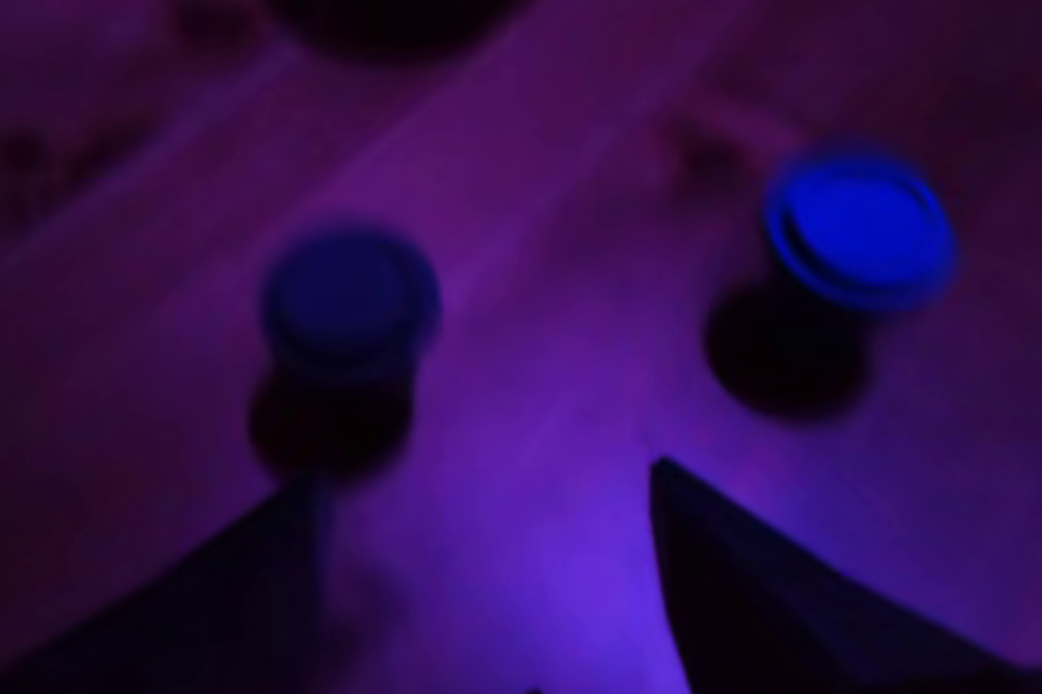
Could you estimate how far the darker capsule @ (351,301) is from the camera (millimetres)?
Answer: Around 184 millimetres
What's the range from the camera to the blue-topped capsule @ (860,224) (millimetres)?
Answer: Around 193 millimetres
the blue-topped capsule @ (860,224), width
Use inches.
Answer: Around 1.4 inches
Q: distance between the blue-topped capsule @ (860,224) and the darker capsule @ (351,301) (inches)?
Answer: Around 4.2 inches
